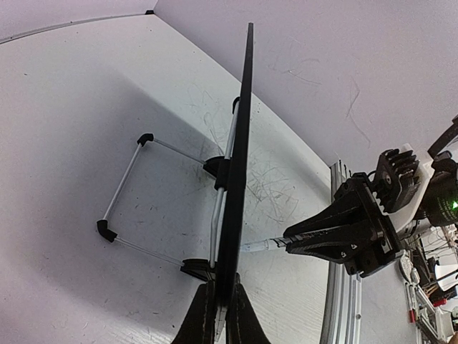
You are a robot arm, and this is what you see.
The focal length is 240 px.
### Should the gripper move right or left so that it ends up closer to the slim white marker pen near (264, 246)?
Right.

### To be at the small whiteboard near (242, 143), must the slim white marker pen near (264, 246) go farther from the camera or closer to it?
Closer.

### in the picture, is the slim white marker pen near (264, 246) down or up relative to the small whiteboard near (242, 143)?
Down.

